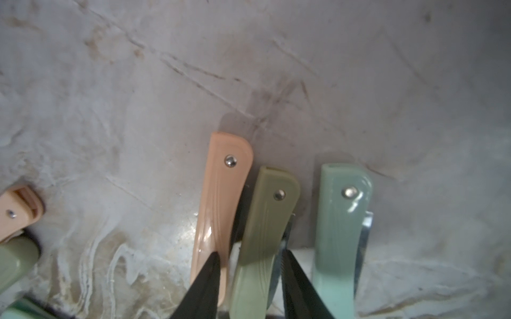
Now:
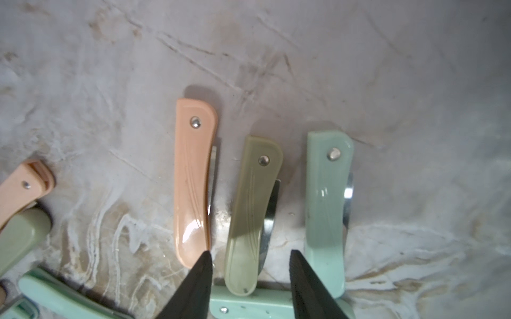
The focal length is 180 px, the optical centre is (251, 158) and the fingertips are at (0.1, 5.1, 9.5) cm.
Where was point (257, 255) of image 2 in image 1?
[267, 292]
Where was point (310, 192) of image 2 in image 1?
[321, 227]
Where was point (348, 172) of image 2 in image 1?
[365, 211]
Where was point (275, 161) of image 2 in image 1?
[292, 196]
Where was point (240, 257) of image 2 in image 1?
[248, 294]
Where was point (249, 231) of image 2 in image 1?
[259, 267]
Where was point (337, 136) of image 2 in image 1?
[354, 174]
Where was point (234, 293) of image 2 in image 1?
out of view
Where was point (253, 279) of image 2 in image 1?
[261, 316]
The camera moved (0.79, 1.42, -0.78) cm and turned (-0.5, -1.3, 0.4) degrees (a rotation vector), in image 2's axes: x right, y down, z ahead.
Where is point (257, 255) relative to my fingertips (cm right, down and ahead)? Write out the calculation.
Match in image 1: (267, 292)
Lens distortion: small
Without the rotation = (267, 292) rotated by (0.5, 1.3, -0.4) degrees = (272, 290)
Parallax in y = 290 - 255 = 35 px
Pixels from centre = 290 - 158 = 132 px
Depth = (focal length × move down - pixels from centre × move ahead) / parallax = (180 × 1.42 - 132 × (-0.78)) / 35 = (255.6 - (-102.96)) / 35 = 358.56 / 35 = 10.2 cm
Right of the camera ≈ 0.4 cm
Down from the camera ≈ 5.1 cm
Offset = (right, down, depth) - fingertips = (0.4, 5.1, 10.2) - (0.1, 5.1, 9.5) = (0.3, 0.0, 0.7) cm
Between the fingers? maybe
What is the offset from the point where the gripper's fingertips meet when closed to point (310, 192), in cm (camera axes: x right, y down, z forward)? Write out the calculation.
Match in image 1: (321, 227)
Lens distortion: small
Without the rotation = (321, 227) rotated by (0.5, 1.3, -0.4) degrees = (326, 225)
Parallax in y = 225 - 192 = 33 px
Pixels from centre = 225 - 158 = 67 px
Depth = (focal length × move down - pixels from centre × move ahead) / parallax = (180 × 1.42 - 67 × (-0.78)) / 33 = (255.6 - (-52.26)) / 33 = 307.86 / 33 = 9.3 cm
Right of the camera = (x - centre x) × depth / focal length = (310 - 251) × 9.3 / 180 = 3.0 cm
Down from the camera = (y - centre y) × depth / focal length = (192 - 158) × 9.3 / 180 = 1.8 cm
Offset = (right, down, depth) - fingertips = (3.0, 1.8, 9.3) - (0.1, 5.1, 9.5) = (2.9, -3.3, -0.2) cm
Between the fingers? no
